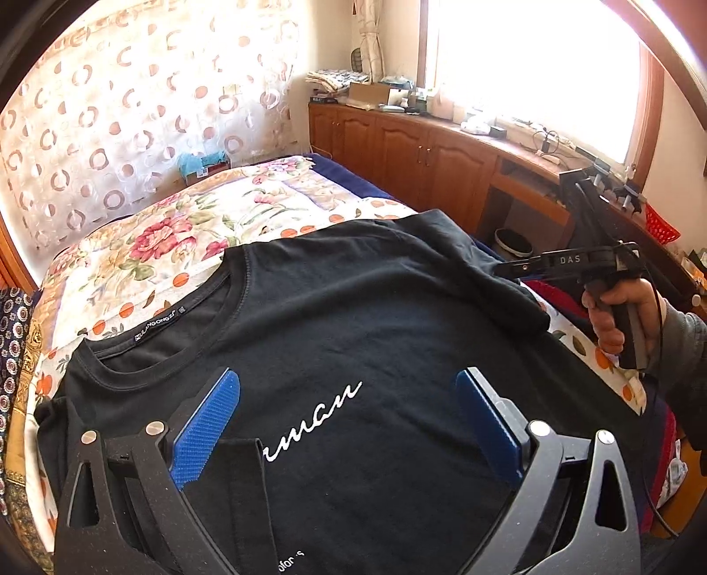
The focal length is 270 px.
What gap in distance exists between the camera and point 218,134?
4.769 ft

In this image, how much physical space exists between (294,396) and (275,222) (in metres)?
0.735

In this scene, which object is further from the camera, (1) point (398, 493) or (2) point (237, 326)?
(2) point (237, 326)

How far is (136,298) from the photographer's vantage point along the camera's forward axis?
9.09 inches

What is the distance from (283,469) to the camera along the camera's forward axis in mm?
138

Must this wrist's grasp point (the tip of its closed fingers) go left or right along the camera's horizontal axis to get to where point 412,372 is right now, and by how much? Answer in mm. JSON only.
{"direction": "right", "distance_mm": 49}

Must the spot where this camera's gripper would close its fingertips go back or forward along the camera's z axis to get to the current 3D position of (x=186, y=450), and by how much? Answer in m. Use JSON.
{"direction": "back", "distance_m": 0.069}

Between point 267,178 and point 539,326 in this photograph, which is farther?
point 267,178

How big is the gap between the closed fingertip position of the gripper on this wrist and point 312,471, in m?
0.076

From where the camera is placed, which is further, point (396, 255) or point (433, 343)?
point (396, 255)

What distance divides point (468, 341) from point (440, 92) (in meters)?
1.586

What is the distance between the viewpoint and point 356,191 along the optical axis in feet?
3.262

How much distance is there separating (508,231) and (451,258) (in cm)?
133.4

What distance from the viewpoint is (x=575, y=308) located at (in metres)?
0.512

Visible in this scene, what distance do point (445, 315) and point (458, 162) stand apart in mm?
1170

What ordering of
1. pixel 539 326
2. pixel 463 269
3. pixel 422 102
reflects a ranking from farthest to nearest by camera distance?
1. pixel 422 102
2. pixel 463 269
3. pixel 539 326

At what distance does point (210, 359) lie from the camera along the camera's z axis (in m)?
0.188

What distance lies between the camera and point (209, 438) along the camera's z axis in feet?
0.257

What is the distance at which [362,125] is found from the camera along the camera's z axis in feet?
4.723

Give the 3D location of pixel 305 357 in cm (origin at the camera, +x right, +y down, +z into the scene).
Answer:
(-3.0, 4.6, 19.7)

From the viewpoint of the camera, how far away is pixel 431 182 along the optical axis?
4.185ft

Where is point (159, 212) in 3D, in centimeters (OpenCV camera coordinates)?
(-78.5, -35.0, 89.6)

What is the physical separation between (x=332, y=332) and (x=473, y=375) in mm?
133

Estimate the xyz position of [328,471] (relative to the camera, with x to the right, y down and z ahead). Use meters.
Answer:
(-0.011, 0.108, 0.140)

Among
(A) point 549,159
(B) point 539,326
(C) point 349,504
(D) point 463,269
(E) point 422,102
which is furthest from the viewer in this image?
(E) point 422,102

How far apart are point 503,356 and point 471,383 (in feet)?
0.439

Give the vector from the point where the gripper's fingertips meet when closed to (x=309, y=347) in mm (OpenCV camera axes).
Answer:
(-28, 5, 72)
